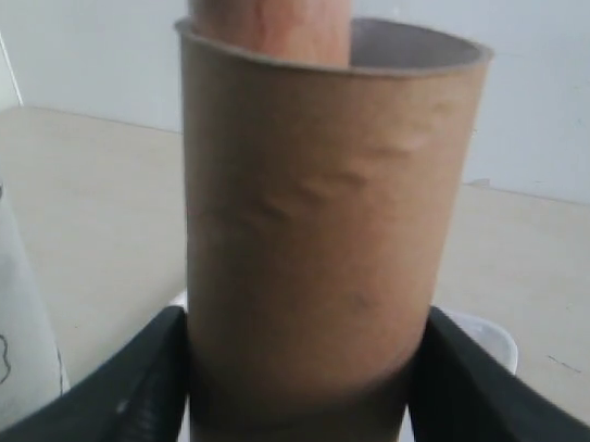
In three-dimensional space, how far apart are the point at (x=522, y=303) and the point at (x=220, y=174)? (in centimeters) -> Approximately 41.2 cm.
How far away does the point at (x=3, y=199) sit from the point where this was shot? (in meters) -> Approximately 0.185 m.
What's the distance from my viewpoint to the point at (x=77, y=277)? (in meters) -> Approximately 0.511 m.
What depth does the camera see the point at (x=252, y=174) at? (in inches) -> Approximately 3.1 in.
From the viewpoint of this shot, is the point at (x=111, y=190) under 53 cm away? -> No.
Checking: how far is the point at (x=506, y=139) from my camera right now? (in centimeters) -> Approximately 56.2 cm.
